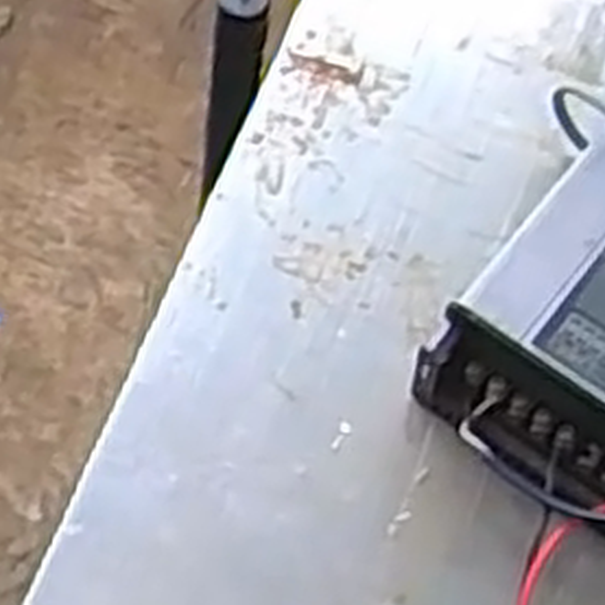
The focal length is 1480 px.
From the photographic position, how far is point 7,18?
1.625 meters

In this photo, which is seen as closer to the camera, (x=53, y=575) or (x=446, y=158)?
(x=53, y=575)

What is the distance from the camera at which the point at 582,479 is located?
50.3 cm

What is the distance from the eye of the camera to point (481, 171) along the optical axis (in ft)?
1.908

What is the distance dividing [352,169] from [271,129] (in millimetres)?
36

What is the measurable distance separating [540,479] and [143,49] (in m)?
1.179

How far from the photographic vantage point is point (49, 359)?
1.391 meters

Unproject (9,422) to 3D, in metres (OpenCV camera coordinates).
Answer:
(-0.269, 0.110, 1.357)

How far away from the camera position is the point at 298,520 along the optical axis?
1.677 feet

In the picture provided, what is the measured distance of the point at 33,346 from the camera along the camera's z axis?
1.395m

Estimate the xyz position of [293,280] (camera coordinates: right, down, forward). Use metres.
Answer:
(-0.003, -0.008, 0.555)

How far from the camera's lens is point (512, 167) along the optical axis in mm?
583

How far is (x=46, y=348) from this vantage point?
4.584ft

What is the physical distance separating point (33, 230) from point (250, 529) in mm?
1014

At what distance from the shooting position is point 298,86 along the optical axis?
0.599m

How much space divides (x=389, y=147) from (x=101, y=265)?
89.8cm

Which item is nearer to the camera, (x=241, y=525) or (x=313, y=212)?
(x=241, y=525)

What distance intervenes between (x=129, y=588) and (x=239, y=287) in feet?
0.400

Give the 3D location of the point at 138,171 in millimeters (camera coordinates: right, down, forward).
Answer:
(-166, -132, 1516)

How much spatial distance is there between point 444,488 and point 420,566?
30 millimetres
